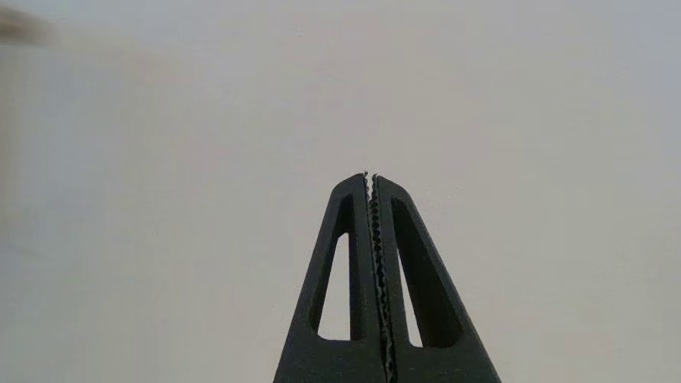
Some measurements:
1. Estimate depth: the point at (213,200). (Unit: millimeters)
298 mm
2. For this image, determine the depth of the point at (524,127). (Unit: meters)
0.279 m
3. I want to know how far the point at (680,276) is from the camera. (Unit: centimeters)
31.0 cm
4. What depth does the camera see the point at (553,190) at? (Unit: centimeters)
29.2 cm
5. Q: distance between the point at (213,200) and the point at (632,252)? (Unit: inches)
10.0 in
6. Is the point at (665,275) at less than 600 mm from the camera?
yes
